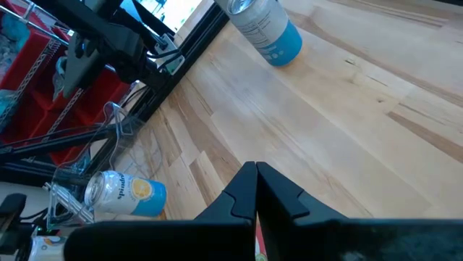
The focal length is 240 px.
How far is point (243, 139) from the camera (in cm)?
38.1
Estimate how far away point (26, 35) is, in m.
1.688
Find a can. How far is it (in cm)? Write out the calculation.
Pixel: (121, 193)
Edge pixels: (122, 213), (129, 175)
Span in pixels = √((129 - 122)² + (213 - 175)²) = 39 px
Actual span ≈ 6.2 cm
Depth = focal length · actual span / span in pixels = 240 · 6.2 / 39 = 38.2 cm
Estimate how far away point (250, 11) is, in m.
0.293
